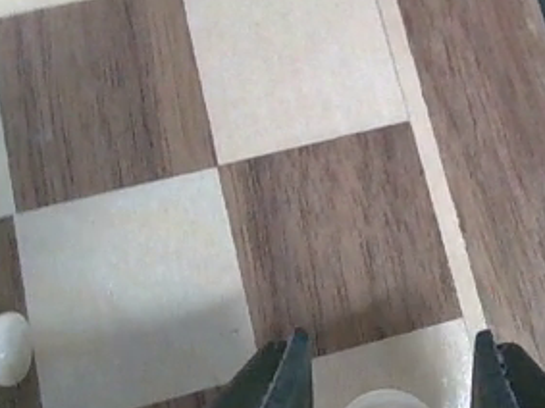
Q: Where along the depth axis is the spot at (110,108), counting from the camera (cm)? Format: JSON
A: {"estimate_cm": 11.8}
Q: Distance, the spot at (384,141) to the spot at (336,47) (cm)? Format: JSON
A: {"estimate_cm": 1.7}
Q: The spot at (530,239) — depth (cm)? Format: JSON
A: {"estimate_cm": 11.1}
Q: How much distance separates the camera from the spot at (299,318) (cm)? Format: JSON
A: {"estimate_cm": 11.2}
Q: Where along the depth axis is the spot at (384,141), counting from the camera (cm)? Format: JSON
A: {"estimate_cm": 11.4}
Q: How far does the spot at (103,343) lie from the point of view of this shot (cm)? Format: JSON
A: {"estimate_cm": 11.3}
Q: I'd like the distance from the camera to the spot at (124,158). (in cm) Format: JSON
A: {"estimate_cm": 11.6}
